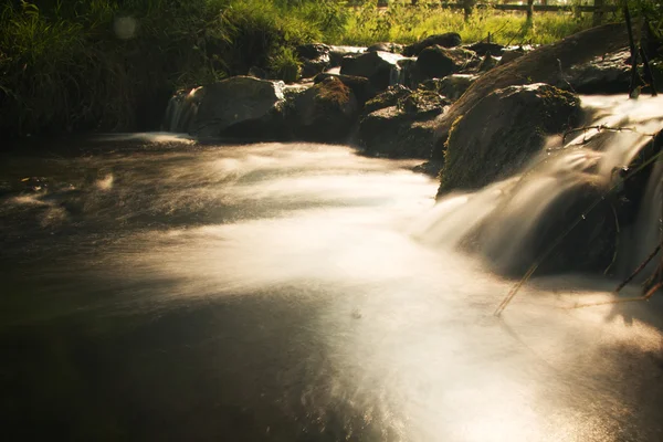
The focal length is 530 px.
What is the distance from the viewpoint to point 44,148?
7234 millimetres

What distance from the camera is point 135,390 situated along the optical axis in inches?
78.2

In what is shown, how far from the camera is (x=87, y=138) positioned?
26.9 ft

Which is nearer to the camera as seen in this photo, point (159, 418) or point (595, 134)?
point (159, 418)

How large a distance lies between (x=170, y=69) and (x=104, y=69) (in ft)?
4.88

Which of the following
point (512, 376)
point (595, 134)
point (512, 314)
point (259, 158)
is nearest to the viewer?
point (512, 376)

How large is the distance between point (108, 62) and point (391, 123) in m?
4.72

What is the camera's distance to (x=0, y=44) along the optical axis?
7555 mm

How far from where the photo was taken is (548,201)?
315 centimetres

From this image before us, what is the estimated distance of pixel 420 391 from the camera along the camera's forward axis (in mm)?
1989

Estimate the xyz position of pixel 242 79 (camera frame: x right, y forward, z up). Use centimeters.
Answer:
(-154, 923, 246)

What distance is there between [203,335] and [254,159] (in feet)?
16.6

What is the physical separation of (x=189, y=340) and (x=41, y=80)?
7.00 metres

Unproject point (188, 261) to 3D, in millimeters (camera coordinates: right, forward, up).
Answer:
(-910, 3379, -256)

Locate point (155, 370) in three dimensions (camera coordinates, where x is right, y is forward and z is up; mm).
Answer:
(-702, 2117, -596)

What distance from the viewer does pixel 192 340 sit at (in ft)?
7.69

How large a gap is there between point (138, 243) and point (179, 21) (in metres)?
7.23

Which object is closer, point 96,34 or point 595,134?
point 595,134

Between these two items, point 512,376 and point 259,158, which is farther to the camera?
point 259,158

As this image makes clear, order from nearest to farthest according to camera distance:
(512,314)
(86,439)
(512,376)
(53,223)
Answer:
(86,439) < (512,376) < (512,314) < (53,223)

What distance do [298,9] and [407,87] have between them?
5.19 m

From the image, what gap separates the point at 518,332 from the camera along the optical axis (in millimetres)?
2400

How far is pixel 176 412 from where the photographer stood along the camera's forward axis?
187 cm
